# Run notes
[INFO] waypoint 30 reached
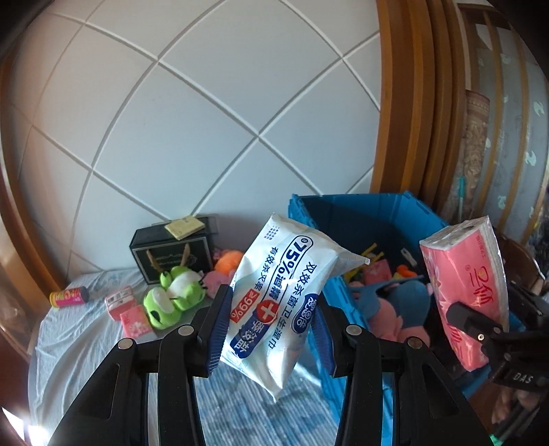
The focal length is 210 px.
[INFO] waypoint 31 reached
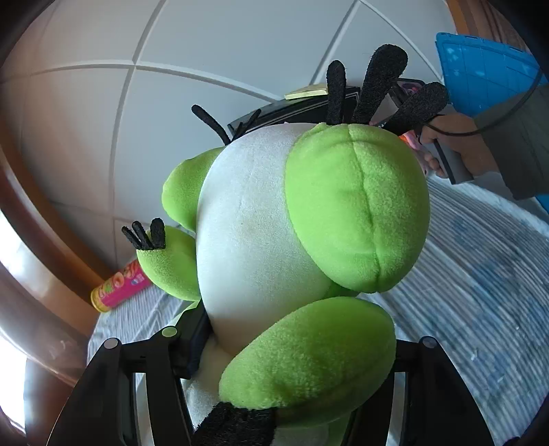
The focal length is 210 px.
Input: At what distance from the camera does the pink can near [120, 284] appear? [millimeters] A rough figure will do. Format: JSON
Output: {"result_mm": 390}
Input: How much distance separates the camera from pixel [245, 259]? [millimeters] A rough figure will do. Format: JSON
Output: {"result_mm": 82}
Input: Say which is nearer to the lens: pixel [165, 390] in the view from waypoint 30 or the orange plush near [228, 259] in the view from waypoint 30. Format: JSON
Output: {"result": "pixel [165, 390] in the view from waypoint 30"}
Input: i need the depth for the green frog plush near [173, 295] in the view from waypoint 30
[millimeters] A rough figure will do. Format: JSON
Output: {"result_mm": 548}
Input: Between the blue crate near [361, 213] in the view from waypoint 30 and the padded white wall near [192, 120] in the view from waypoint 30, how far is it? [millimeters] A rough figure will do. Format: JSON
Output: {"result_mm": 589}
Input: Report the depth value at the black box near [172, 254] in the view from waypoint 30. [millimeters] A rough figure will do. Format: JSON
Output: {"result_mm": 636}
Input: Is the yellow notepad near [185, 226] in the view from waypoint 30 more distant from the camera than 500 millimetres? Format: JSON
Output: {"result": true}
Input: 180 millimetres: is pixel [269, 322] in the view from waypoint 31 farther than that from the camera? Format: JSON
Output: {"result": false}
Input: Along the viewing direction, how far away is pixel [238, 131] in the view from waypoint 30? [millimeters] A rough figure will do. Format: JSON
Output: {"result_mm": 601}
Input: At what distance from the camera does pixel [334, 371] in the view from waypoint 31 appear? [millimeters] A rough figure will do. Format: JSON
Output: {"result_mm": 46}
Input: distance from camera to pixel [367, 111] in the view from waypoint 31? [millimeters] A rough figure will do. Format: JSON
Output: {"result_mm": 74}
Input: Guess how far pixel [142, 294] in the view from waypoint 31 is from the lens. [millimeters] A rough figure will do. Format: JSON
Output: {"result_mm": 418}
